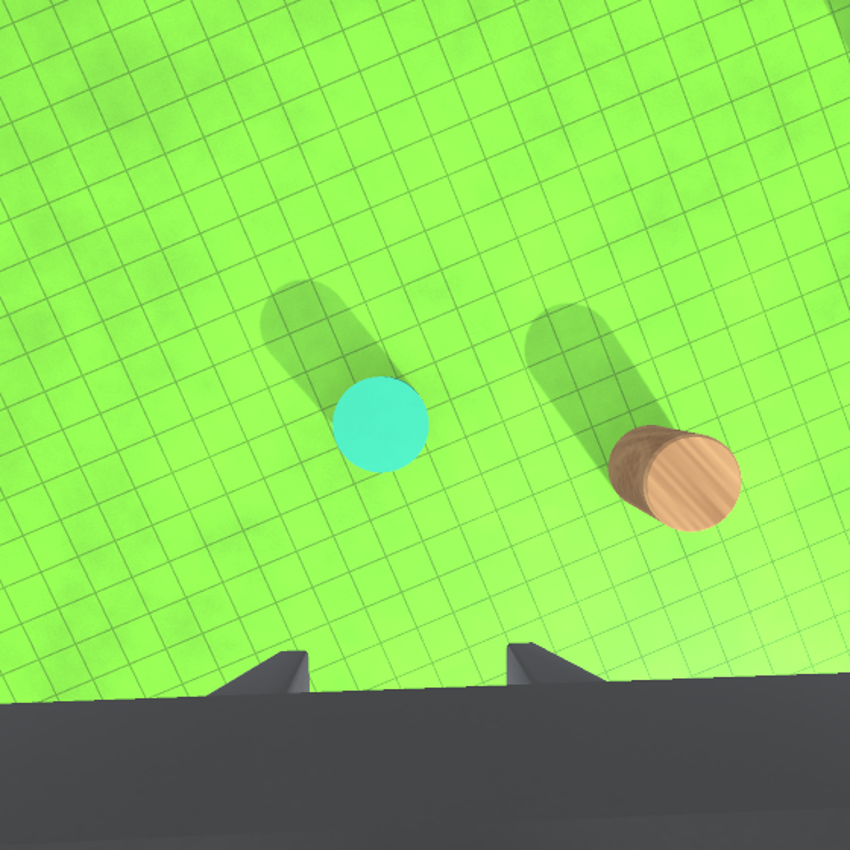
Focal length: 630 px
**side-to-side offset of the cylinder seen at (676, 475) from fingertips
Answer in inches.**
right: 5 in

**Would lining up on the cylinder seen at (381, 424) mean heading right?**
nope

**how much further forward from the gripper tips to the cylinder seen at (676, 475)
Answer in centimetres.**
14 cm

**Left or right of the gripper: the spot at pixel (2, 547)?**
left

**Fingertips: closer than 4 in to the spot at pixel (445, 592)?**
nope

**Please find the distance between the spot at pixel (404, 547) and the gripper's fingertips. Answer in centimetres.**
19 cm

